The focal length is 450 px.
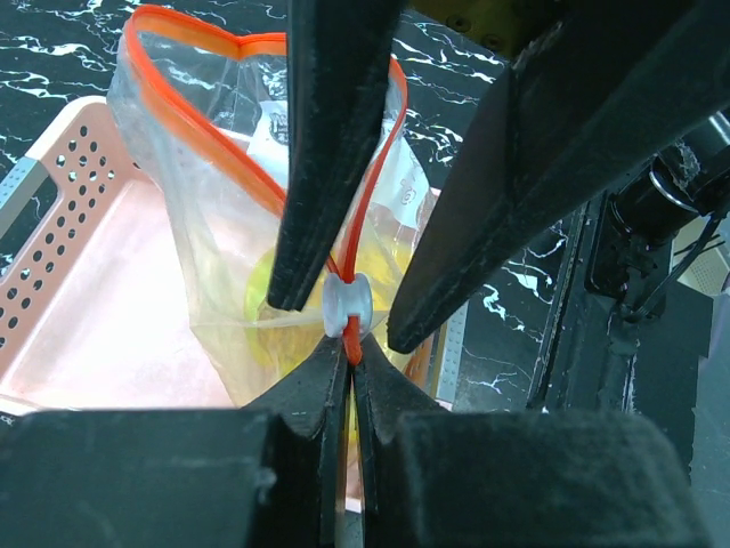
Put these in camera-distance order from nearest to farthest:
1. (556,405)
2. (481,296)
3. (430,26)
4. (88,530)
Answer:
(88,530), (556,405), (481,296), (430,26)

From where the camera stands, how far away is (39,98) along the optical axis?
410mm

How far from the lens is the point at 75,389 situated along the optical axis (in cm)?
29.9

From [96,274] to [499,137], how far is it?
0.34 m

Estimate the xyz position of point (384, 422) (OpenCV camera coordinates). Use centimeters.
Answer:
(0.4, 2.3, 7.0)

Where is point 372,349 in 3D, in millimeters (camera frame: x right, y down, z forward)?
(4, 19, 116)

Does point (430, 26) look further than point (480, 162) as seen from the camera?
Yes

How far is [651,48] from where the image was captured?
54 millimetres

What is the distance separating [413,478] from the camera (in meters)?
0.03

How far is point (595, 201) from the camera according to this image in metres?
0.44

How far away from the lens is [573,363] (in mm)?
361

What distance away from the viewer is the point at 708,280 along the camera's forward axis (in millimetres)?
416

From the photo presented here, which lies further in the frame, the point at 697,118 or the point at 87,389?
the point at 87,389

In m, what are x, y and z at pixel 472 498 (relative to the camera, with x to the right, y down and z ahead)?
(0.008, 0.015, 0.029)

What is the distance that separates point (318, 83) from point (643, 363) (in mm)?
402

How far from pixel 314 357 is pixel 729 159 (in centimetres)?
35.2

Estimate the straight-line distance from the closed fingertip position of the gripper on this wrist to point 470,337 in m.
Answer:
0.23

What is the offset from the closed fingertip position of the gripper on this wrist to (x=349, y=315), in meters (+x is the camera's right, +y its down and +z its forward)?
(0.000, -0.010, -0.041)

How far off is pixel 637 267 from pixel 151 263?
0.42 meters

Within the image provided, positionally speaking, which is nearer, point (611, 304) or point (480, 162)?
point (480, 162)

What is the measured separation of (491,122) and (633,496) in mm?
79

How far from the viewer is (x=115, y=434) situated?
0.03 m

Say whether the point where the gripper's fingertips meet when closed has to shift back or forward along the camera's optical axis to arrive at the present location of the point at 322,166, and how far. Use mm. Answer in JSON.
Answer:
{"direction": "back", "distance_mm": 78}

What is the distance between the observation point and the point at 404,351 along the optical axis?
0.343ft

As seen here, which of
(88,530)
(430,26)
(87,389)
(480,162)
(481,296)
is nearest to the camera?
(88,530)

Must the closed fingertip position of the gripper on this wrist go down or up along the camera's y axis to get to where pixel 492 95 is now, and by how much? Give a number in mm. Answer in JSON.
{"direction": "up", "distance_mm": 59}

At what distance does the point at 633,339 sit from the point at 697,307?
80mm
